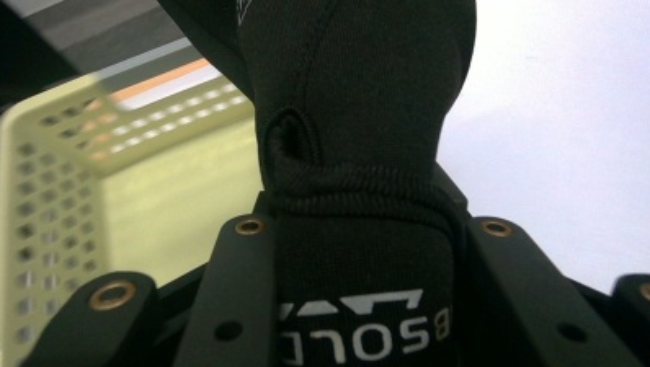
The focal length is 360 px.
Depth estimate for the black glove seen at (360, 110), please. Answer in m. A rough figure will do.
0.07 metres.
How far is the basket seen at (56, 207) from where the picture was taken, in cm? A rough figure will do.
It's 24 centimetres away.
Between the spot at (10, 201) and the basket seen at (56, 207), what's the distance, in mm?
Estimated: 31 millimetres.
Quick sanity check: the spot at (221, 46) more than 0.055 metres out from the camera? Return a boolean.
True
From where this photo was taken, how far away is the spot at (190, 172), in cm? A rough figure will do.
Roughly 29 centimetres.
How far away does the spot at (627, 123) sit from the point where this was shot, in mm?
It's about 258 millimetres away.
